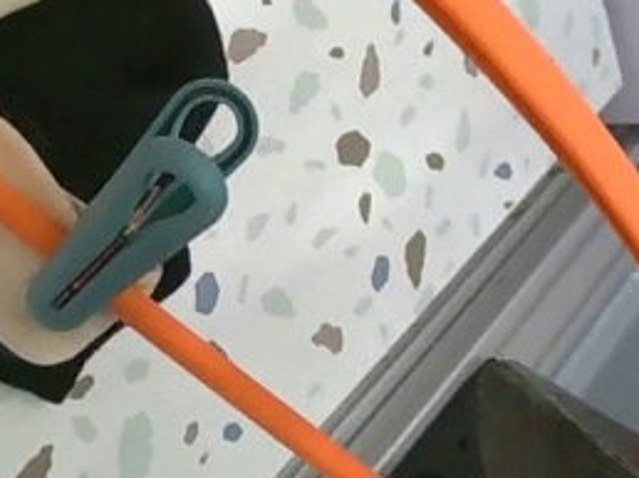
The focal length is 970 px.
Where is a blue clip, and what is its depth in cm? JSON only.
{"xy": [164, 199], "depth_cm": 16.2}
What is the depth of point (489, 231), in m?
0.49
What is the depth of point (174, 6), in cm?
31.4
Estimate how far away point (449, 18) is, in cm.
12.1
